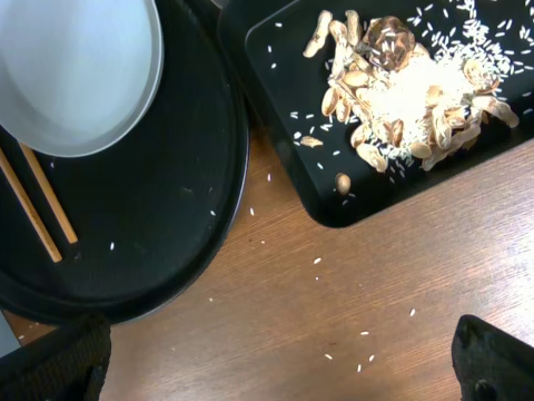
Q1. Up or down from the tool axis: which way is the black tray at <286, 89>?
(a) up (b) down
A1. a

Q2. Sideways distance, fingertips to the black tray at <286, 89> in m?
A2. Right by 0.004 metres.

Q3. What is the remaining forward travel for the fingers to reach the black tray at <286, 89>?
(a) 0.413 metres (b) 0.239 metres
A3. b

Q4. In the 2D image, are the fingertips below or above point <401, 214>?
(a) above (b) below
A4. b

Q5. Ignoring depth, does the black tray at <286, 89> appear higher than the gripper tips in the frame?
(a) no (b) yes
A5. b

